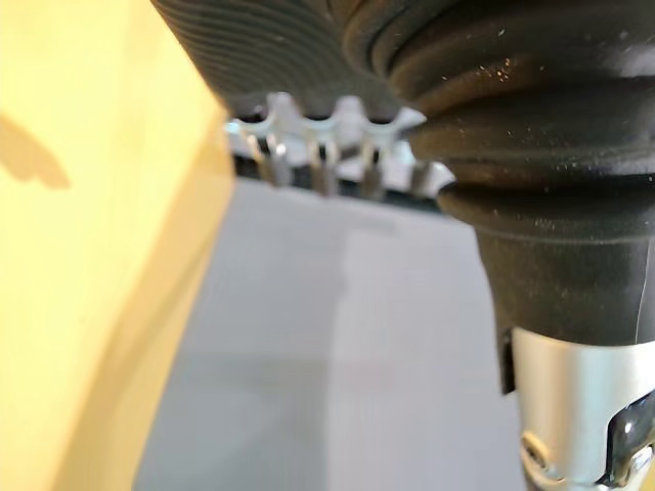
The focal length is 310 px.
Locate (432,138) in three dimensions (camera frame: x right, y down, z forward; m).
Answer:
(0.022, -0.027, 0.071)

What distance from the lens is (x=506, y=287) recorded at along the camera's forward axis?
77 mm

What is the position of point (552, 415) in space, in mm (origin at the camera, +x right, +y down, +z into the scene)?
(53, 39, 76)

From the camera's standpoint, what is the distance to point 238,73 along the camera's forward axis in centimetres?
8.6

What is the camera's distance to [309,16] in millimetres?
66

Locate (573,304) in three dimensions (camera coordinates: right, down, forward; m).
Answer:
(0.050, 0.010, 0.066)

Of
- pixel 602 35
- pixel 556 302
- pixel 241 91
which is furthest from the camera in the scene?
pixel 241 91

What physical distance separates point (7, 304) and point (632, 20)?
243mm

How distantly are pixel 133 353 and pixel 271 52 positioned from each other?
0.314m

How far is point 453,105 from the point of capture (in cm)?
6.5

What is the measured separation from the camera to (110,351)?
0.829 ft

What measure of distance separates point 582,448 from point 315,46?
114mm

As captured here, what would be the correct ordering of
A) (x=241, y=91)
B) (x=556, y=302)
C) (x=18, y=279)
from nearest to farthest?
(x=556, y=302)
(x=241, y=91)
(x=18, y=279)

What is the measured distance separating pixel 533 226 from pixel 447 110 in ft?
0.099

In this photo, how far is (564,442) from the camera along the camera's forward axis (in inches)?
2.93

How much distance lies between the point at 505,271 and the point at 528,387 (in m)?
0.031

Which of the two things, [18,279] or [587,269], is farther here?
[18,279]

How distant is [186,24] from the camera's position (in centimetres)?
7.1

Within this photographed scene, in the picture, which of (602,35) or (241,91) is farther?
(241,91)

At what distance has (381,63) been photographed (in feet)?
0.222

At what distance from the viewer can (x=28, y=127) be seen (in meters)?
0.144

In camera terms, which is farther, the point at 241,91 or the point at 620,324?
the point at 241,91

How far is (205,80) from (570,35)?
0.090 metres
